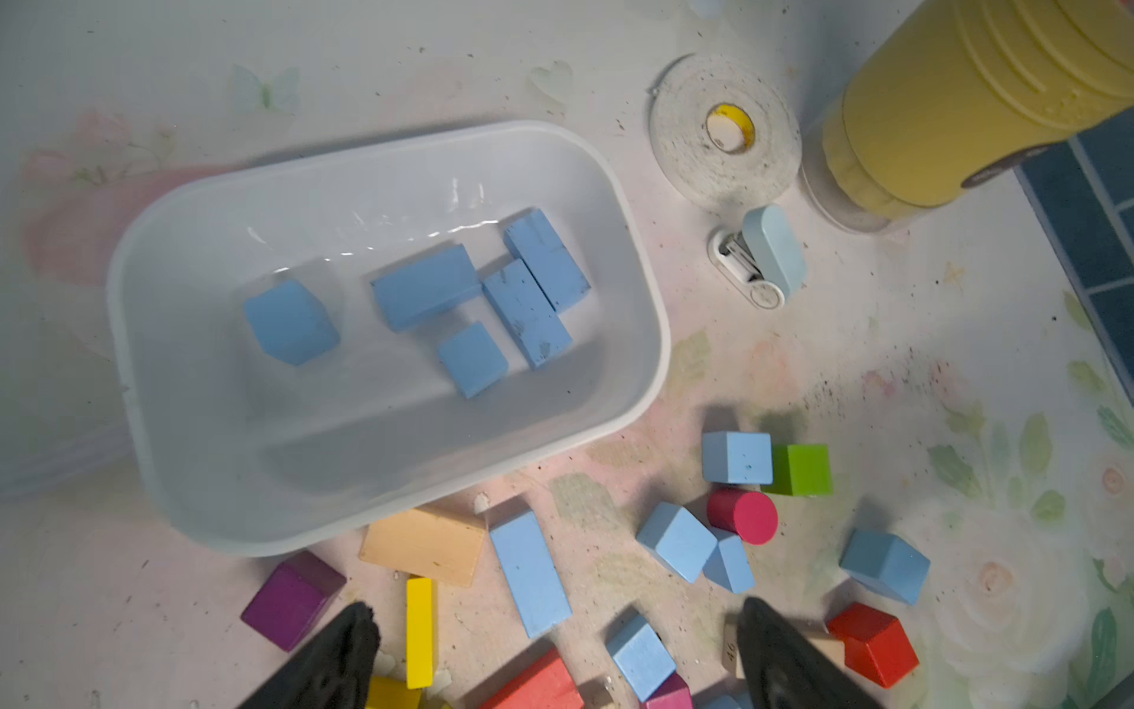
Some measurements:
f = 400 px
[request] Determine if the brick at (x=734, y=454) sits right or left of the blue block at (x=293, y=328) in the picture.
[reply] right
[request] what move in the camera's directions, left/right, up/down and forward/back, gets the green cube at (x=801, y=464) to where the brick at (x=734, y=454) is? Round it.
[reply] left: 2 in; up: 0 in; back: 0 in
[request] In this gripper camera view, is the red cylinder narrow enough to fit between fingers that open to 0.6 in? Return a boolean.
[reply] false
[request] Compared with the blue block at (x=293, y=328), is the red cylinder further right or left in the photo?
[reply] right
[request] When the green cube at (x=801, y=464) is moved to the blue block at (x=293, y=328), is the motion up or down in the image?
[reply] up
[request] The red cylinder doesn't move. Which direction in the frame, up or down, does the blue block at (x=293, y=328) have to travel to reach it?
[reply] down
